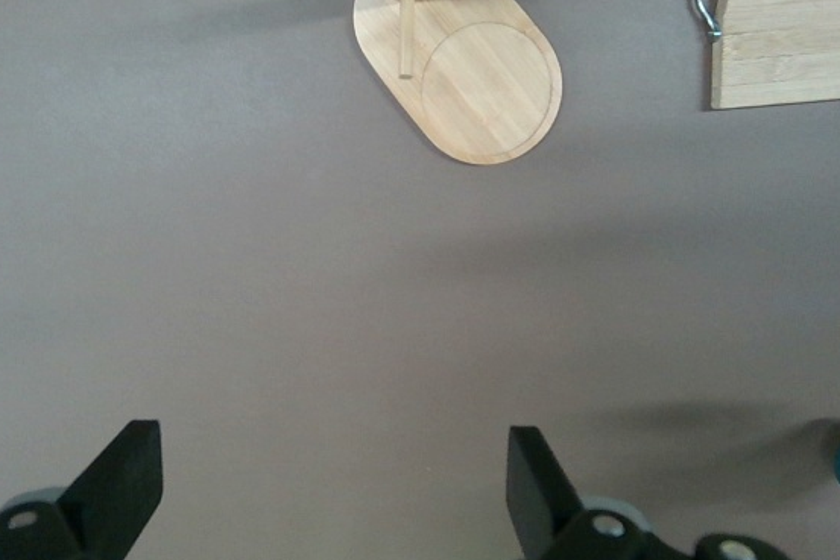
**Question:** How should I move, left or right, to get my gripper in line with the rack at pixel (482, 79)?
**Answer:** right

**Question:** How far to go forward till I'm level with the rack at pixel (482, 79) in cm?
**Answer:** ~39.2 centimetres

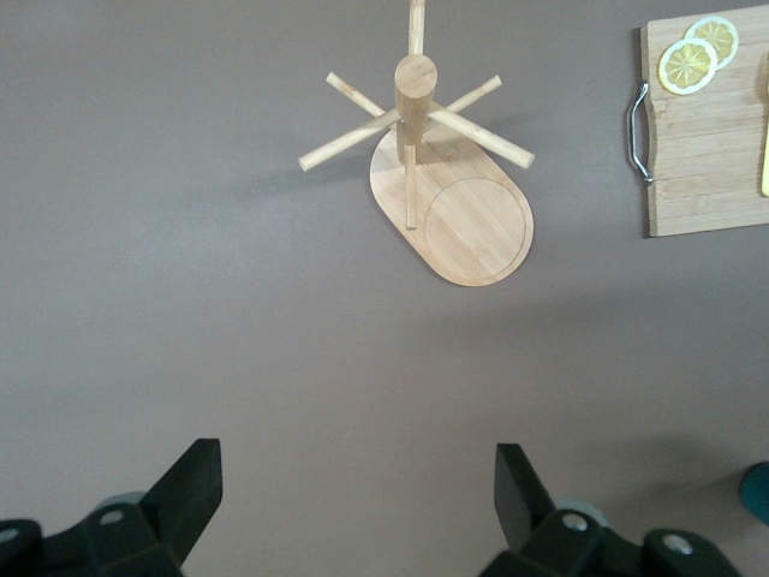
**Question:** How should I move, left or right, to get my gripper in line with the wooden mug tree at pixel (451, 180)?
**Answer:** right

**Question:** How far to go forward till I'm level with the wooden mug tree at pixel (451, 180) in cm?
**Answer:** ~39.8 centimetres

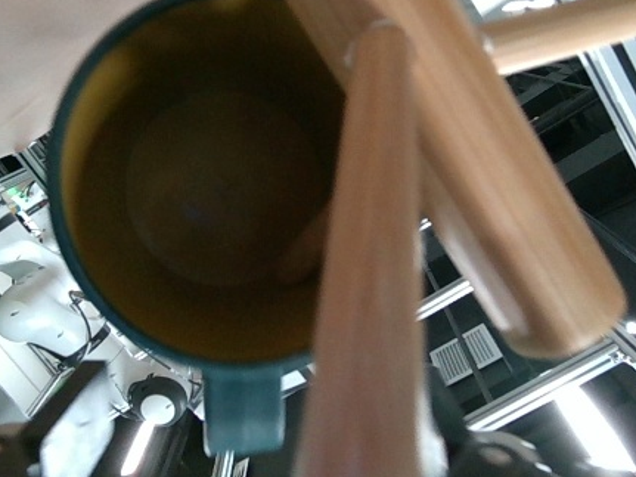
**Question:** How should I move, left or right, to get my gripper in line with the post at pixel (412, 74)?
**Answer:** right

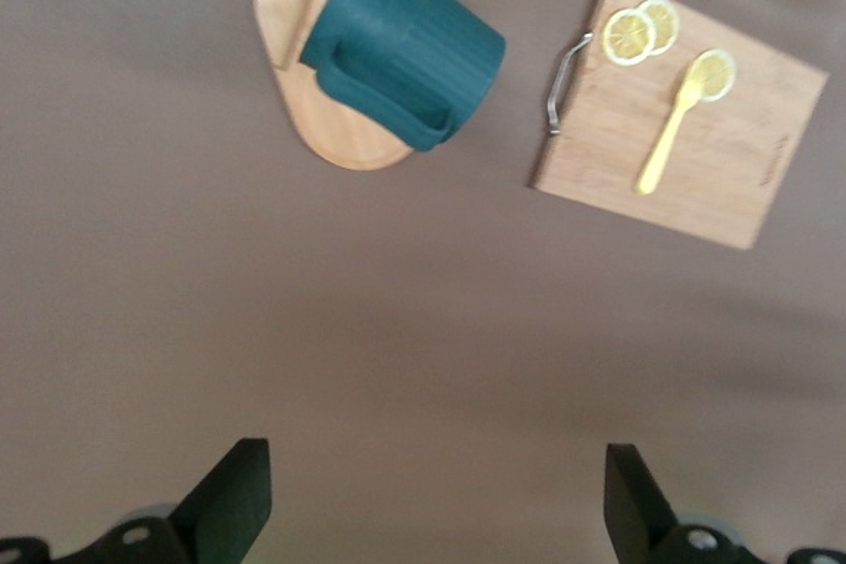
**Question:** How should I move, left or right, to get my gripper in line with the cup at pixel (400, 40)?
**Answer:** left

